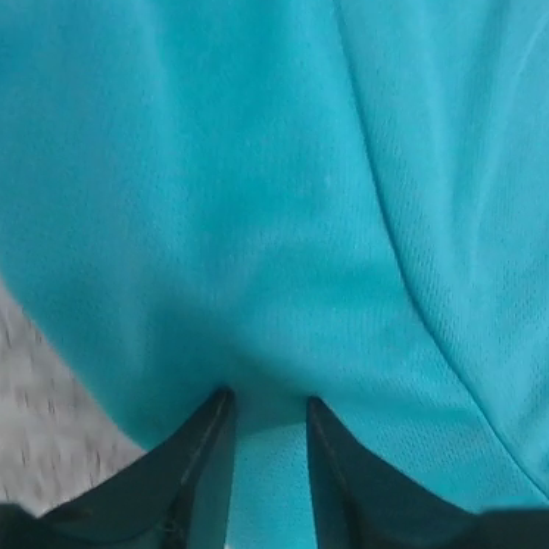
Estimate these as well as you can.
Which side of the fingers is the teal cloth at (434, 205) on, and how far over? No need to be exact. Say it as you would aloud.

Right four centimetres

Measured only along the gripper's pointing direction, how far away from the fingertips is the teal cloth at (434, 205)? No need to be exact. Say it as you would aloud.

Four centimetres

